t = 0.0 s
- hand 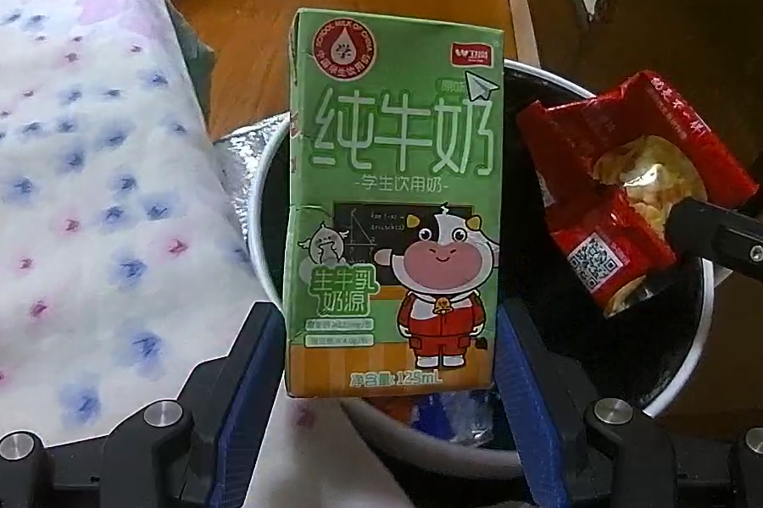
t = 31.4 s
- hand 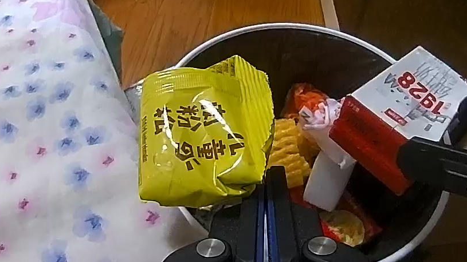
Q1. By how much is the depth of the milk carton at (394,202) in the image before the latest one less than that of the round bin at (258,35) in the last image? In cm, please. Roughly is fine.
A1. 17 cm

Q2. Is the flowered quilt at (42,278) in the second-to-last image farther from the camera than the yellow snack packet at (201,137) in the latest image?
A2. yes

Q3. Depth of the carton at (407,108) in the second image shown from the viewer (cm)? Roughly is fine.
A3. about 16 cm

